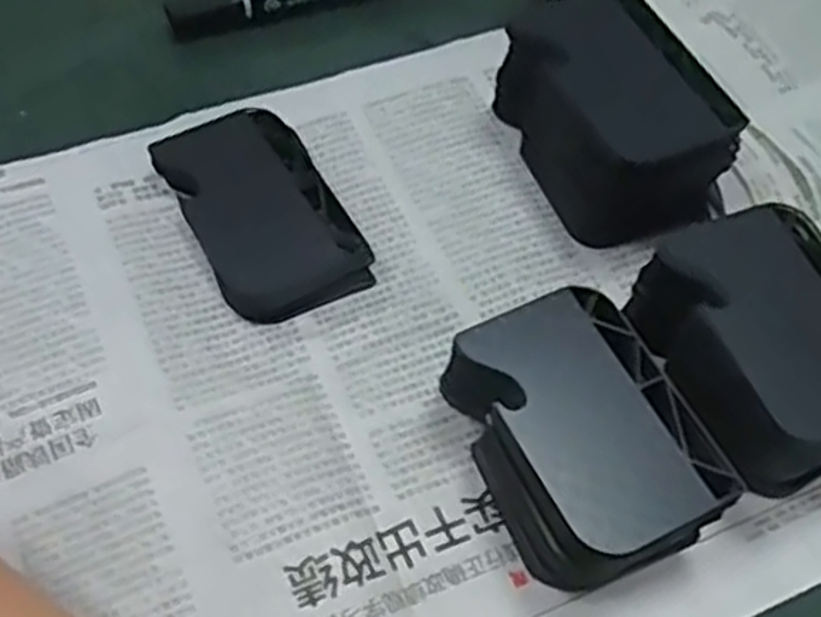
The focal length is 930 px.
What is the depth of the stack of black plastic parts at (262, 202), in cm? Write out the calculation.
Endpoints: (216, 118), (317, 308)
Physical size ≈ 8.3 cm
Size in the image = sqrt((317 - 216)^2 + (308 - 118)^2) = 215 px
Depth = focal length * physical size / size in the image = 930 * 8.3 / 215 = 35.9 cm
